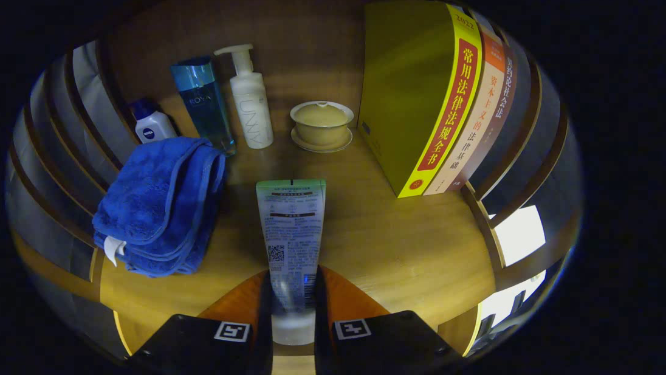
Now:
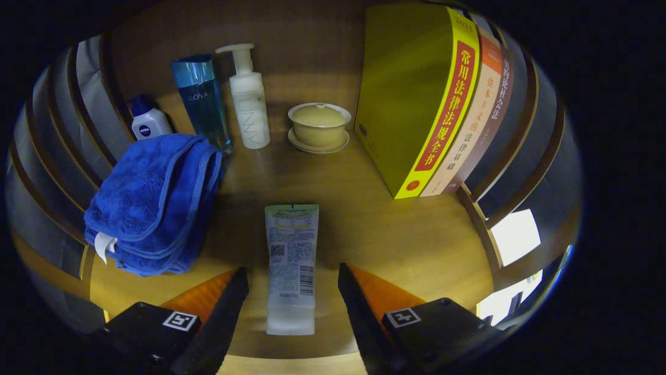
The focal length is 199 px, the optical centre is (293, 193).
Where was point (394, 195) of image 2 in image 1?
[397, 194]
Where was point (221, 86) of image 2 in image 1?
[222, 87]
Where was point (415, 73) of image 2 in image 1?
[416, 71]
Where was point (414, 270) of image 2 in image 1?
[415, 270]
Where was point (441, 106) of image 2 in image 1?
[444, 105]
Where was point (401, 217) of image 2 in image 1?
[404, 217]
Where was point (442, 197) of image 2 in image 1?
[446, 196]
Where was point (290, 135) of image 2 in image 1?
[293, 135]
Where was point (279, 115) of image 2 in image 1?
[281, 113]
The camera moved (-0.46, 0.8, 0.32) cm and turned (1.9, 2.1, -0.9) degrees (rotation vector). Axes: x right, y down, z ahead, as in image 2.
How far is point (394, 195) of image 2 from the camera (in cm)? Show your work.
In image 1: (397, 194)
Lens distortion: too large to triangulate
Depth by eye ≈ 22.6 cm
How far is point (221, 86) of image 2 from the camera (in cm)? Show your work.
In image 1: (222, 87)
Lens distortion: too large to triangulate
Depth by eye ≈ 23.5 cm
